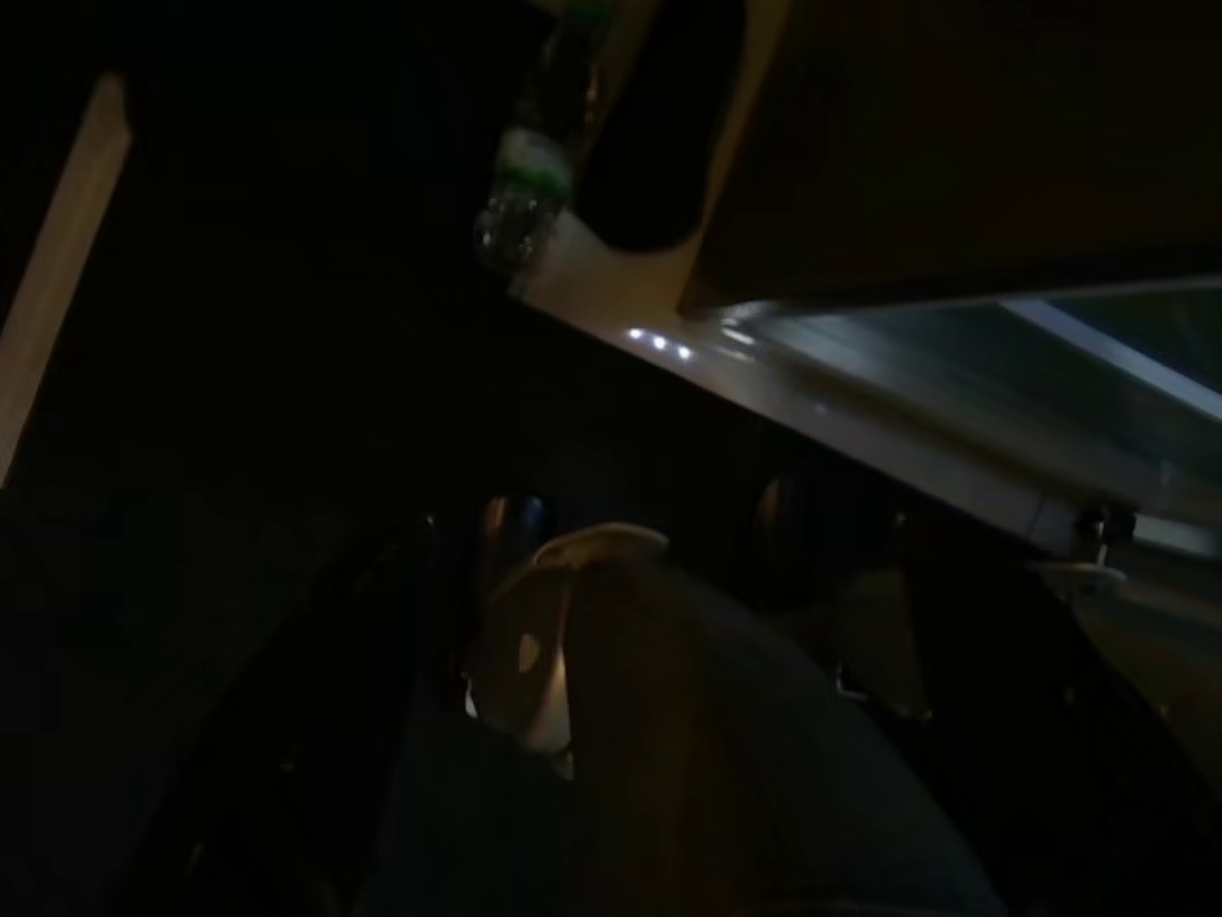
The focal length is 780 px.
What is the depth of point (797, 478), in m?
0.65
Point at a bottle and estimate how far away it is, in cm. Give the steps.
Position in the image: (541, 148)
Endpoints: (514, 124), (580, 145)
Size in pixels = √((580 − 514)² + (145 − 124)²) = 69 px
Real size ≈ 4.5 cm
Depth = focal length × real size ÷ size in pixels = 780 × 4.5 ÷ 69 = 50.9 cm
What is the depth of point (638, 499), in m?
0.62
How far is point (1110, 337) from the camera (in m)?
0.34
